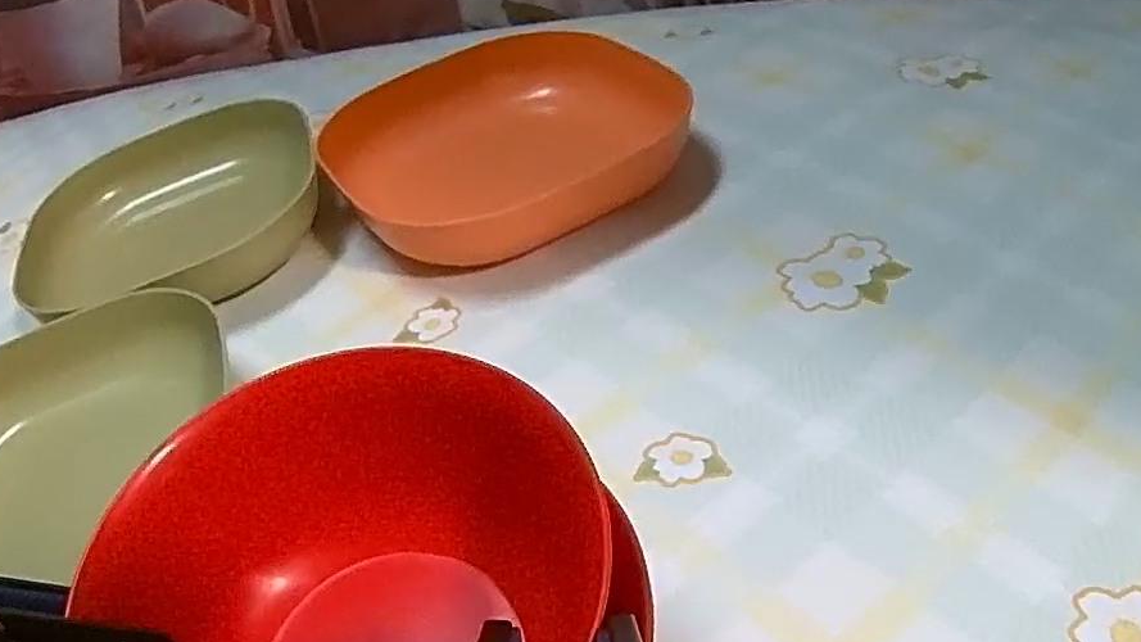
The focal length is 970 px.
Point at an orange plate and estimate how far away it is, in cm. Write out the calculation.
Location: (508, 141)
Opposite edges: (356, 210), (673, 71)
Size in pixels = √((673 − 356)² + (210 − 71)²) = 346 px
Actual size ≈ 14.6 cm
Distance = focal length × actual size ÷ size in pixels = 970 × 14.6 ÷ 346 = 40.9 cm
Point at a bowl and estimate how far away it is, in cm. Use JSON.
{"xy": [330, 529], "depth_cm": 20.9}
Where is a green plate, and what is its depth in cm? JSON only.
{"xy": [9, 466], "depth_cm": 32.6}
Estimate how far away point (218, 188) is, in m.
0.44
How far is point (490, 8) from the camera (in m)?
0.61
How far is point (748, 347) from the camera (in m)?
0.31
